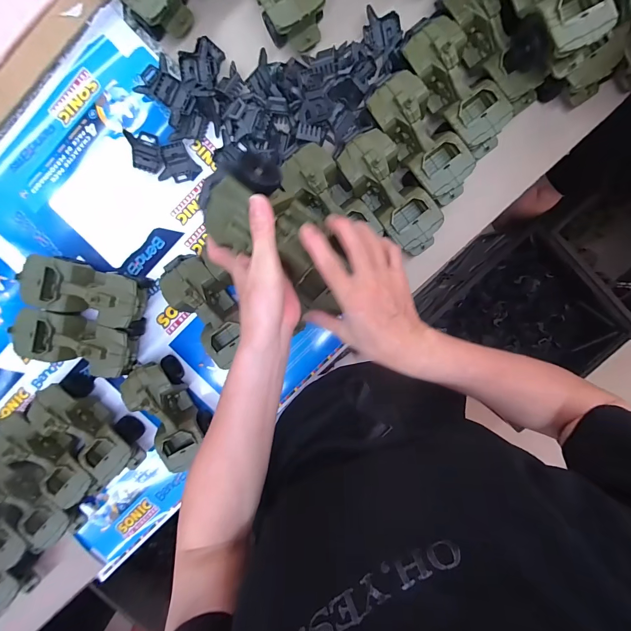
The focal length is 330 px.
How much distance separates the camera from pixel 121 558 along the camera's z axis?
2.002ft

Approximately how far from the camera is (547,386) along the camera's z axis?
31.5 centimetres

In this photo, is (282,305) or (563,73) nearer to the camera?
(282,305)

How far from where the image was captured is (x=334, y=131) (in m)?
0.518

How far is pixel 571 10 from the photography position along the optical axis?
0.407m

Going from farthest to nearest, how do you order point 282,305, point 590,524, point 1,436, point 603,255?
point 603,255, point 1,436, point 282,305, point 590,524

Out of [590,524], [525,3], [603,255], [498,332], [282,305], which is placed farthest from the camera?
[603,255]

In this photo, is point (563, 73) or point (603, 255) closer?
point (563, 73)

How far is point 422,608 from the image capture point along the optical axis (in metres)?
0.168

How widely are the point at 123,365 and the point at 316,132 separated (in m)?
0.448

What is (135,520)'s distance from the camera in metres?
0.606

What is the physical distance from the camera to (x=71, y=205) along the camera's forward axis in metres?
0.550

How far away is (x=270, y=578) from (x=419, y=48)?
1.962 ft

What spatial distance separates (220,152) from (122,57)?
0.212 meters

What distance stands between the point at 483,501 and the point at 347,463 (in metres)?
0.105

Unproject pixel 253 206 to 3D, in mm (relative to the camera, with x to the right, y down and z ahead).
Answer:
(-53, -94, 288)

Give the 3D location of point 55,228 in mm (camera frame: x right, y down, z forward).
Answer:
(-436, -146, 560)

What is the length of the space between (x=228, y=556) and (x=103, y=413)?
1.317 feet

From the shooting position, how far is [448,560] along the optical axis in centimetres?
17.8

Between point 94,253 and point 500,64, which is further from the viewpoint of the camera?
point 94,253

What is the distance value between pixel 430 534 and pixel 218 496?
7.41 inches

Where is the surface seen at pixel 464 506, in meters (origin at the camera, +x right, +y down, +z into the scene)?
(0.093, 0.119, 0.208)

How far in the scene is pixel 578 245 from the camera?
113.7 centimetres
